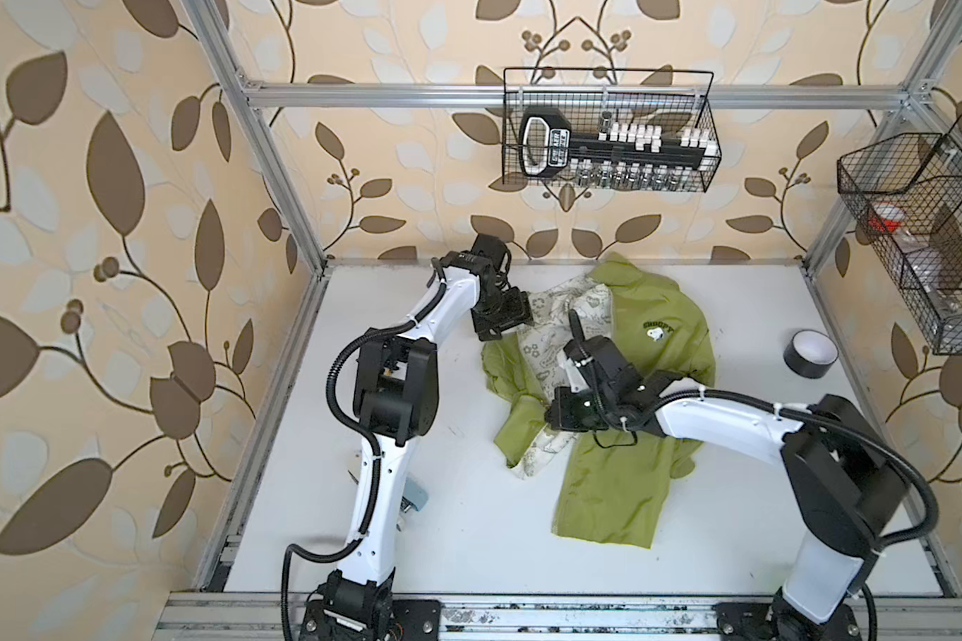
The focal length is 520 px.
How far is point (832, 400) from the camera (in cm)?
51.9
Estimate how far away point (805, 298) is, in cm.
117.8
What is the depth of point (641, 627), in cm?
76.7
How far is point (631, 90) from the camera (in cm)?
91.0
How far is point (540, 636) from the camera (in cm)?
76.4
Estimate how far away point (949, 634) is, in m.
0.768
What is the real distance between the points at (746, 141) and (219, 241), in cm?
100.2
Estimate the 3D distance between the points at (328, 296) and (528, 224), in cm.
48.5
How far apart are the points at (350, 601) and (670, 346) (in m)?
0.660
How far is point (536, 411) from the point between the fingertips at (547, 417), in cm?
2.2
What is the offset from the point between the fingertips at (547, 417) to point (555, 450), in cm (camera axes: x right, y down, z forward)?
1.6, 6.4, 2.4
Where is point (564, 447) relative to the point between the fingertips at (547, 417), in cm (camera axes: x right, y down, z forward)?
3.1, 6.1, 3.5
